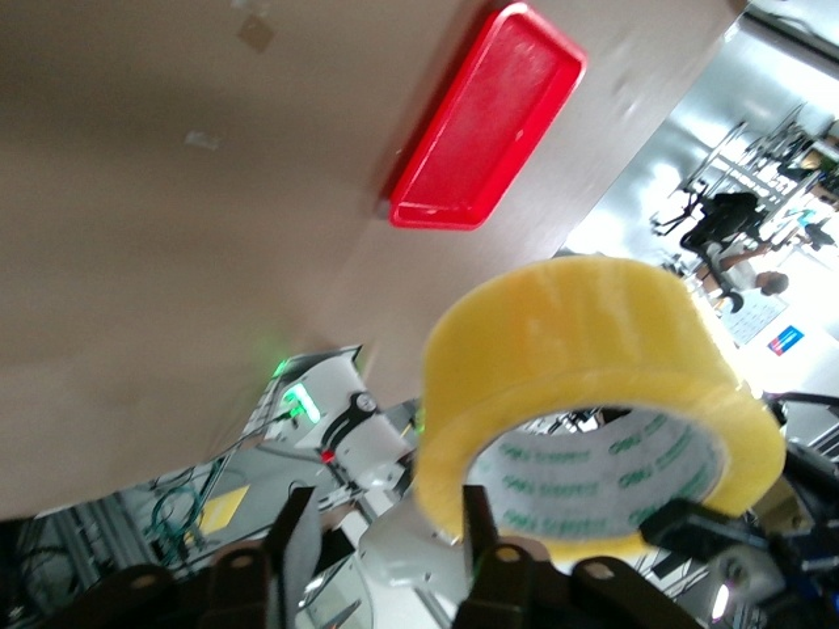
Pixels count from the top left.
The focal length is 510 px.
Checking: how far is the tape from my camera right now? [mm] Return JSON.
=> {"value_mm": 185}
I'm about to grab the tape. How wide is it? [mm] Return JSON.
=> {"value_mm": 124}
